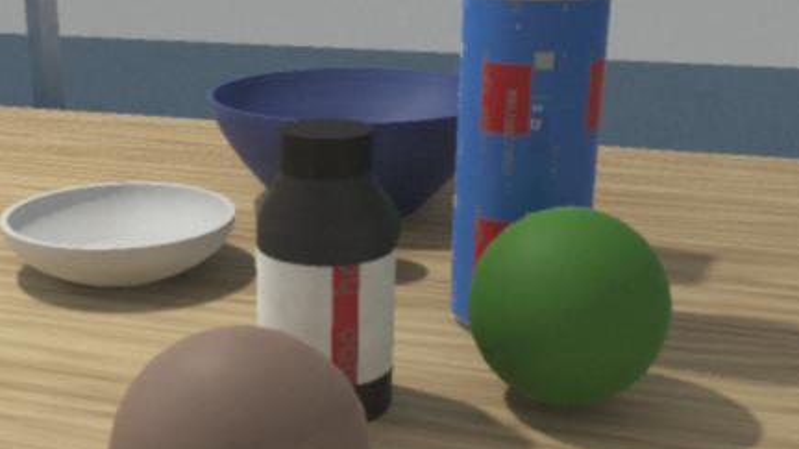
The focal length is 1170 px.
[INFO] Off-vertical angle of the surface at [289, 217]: 28 deg
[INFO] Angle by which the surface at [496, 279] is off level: 64 deg
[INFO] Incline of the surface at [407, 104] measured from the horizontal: 62 deg
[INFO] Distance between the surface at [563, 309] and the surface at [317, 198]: 83 millimeters
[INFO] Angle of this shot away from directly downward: 73 deg
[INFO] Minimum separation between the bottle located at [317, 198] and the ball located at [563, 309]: 26 millimeters
